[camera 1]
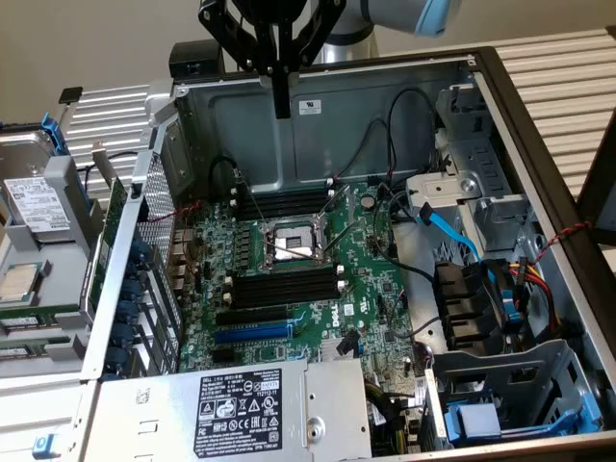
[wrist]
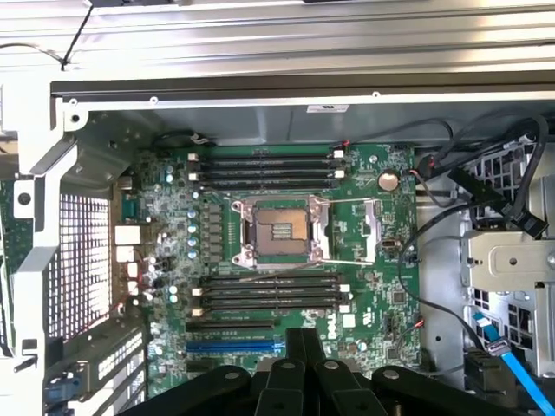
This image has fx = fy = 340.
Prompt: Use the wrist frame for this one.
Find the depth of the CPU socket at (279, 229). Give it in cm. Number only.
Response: 35.6

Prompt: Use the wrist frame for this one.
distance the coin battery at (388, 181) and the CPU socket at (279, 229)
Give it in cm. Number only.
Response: 12.4

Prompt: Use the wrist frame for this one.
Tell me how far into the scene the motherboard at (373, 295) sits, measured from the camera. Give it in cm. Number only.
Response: 35.6

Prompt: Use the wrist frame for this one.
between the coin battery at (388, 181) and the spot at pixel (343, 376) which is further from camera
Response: coin battery at (388, 181)

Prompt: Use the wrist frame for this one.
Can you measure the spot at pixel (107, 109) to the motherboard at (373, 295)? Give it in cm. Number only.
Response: 29.3

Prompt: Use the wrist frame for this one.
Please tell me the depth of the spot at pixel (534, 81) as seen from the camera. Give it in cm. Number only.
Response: 20.9

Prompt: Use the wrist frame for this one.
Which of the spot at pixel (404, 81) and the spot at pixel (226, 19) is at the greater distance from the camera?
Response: spot at pixel (226, 19)

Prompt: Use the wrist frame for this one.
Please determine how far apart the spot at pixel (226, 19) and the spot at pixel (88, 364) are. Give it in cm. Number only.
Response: 36.3

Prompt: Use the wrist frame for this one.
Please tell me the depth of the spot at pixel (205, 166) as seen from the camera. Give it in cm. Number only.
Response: 35.5

